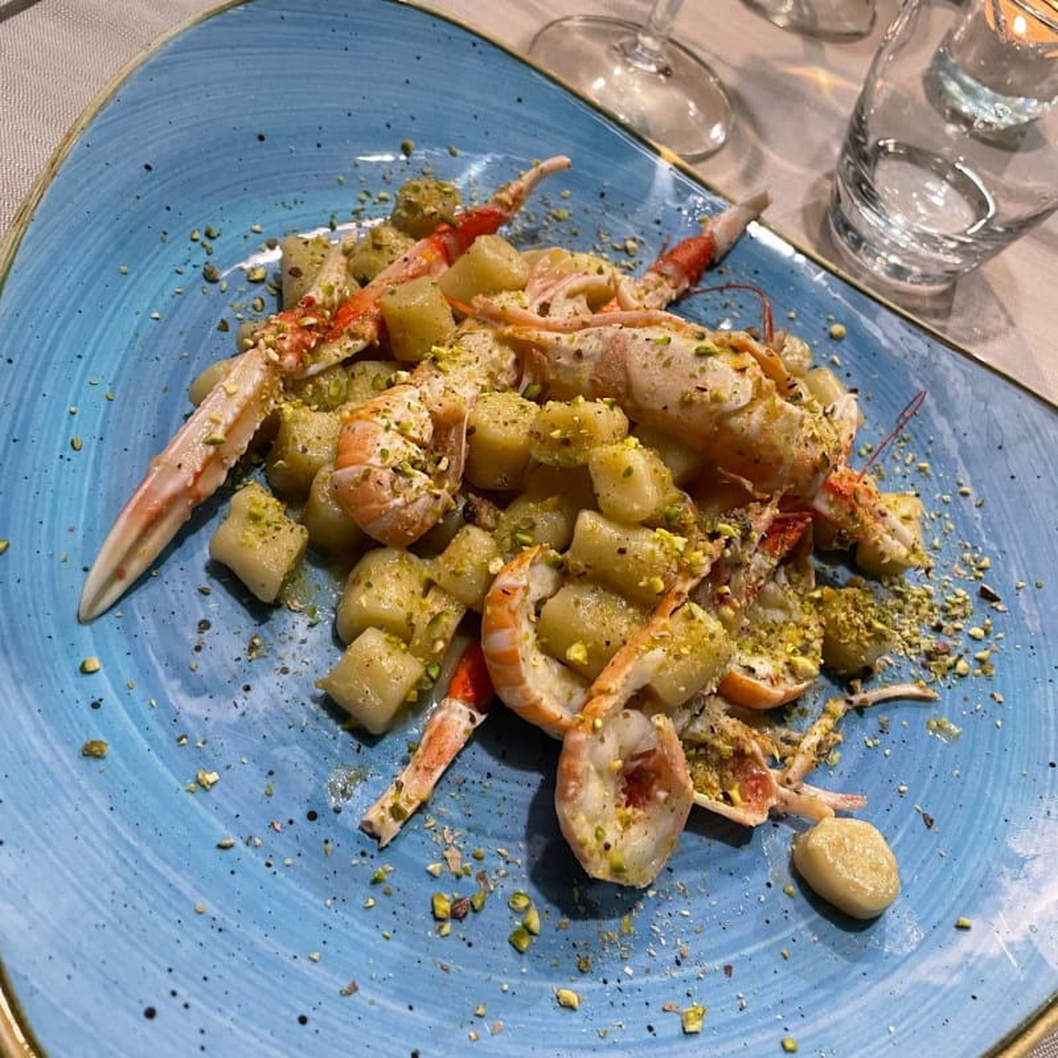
The seafood pasta dish near (556, 527) lies at roughly 14.4 inches from the camera.
The potato gnocchi piece near (259, 541) lies at roughly 13.7 inches from the camera.
The surface at (8, 56) lies at roughly 18.2 inches from the camera.
The surface at (874, 691) lies at roughly 15.2 inches from the camera.
The surface at (197, 712) lies at roughly 13.2 inches from the camera.
The surface at (1041, 619) lies at roughly 16.1 inches from the camera.
